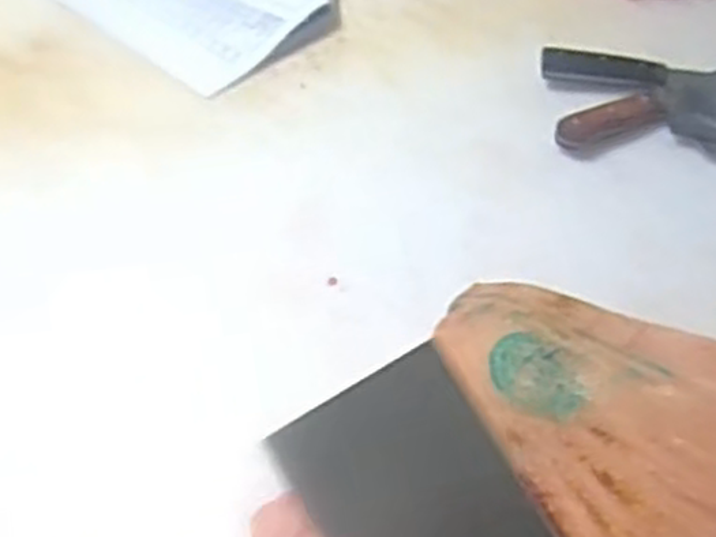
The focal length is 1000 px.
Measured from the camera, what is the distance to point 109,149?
3.184 ft

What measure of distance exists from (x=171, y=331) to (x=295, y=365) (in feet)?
0.351

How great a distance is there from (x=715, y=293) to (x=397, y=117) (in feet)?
1.159

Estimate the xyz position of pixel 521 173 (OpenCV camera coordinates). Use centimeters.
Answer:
(15.2, -8.8, 91.6)

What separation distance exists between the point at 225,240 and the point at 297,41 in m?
0.292

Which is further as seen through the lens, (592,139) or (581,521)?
(592,139)

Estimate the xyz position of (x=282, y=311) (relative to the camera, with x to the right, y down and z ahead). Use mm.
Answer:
(-57, 34, 801)

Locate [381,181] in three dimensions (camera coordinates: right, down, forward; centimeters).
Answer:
(2.3, -8.0, 92.2)

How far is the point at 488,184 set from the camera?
908mm

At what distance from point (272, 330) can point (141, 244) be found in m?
0.165

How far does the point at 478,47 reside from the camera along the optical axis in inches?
40.89

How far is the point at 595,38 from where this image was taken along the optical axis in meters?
1.072

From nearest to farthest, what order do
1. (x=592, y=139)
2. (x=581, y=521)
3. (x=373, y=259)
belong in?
(x=581, y=521), (x=373, y=259), (x=592, y=139)

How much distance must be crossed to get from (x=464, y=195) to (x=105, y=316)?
0.323 m

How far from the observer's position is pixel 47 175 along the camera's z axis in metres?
0.945

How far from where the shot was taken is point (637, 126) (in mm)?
946

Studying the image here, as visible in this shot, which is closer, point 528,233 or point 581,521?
point 581,521

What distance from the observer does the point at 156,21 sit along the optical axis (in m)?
1.090

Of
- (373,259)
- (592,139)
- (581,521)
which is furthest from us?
(592,139)

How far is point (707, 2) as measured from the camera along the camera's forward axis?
1.134 metres

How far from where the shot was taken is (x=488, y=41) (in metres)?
1.044

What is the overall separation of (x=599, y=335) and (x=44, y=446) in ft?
1.261
